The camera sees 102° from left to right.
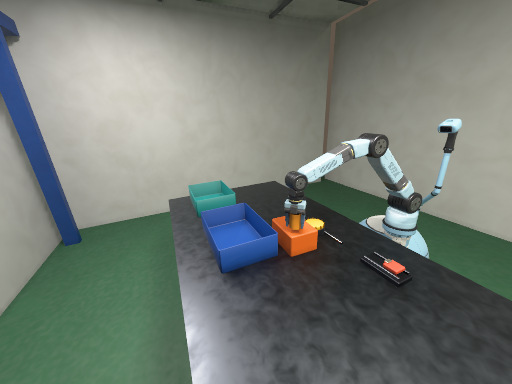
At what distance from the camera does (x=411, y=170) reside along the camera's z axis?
3.303 metres

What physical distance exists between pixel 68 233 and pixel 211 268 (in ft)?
9.467

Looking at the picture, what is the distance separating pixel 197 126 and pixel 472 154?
12.718 feet

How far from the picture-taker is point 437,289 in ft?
2.669

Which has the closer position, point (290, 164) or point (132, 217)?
point (132, 217)

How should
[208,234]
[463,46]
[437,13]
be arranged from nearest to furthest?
[208,234] < [463,46] < [437,13]

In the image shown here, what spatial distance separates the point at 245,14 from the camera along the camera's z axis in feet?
10.726

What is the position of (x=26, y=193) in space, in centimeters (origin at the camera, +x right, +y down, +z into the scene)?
(-266.4, 1.7, 239.4)

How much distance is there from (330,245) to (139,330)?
63.11 inches

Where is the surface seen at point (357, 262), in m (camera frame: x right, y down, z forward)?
(0.482, 0.335, 0.980)

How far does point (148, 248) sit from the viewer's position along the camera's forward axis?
2637 mm

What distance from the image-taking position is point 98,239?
2.894 m

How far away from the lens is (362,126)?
3961 mm

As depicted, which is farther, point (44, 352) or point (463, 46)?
point (463, 46)

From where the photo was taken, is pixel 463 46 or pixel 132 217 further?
pixel 132 217

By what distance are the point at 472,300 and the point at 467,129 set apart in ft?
9.525

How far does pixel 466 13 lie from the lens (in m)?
2.447

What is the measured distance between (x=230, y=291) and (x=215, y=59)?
11.629 ft

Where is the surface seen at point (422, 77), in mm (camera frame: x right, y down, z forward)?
(2384, -1639, 2952)

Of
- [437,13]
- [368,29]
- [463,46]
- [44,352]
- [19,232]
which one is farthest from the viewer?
[368,29]

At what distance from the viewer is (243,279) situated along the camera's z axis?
908 millimetres

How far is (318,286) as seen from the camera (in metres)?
0.853

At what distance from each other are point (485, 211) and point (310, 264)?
309.3 centimetres
